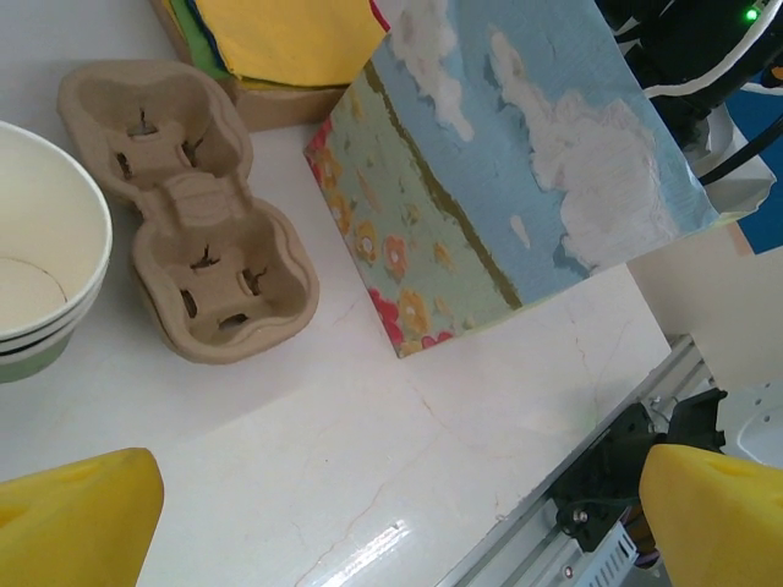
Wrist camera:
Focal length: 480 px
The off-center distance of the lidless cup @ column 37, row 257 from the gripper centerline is 8 inches left.
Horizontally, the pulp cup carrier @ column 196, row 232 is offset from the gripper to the left.
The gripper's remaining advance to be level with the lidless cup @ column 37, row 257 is 7 inches.
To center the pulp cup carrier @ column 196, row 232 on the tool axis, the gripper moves 5 inches left and 1 inch down.
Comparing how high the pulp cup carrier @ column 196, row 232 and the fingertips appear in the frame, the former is higher.
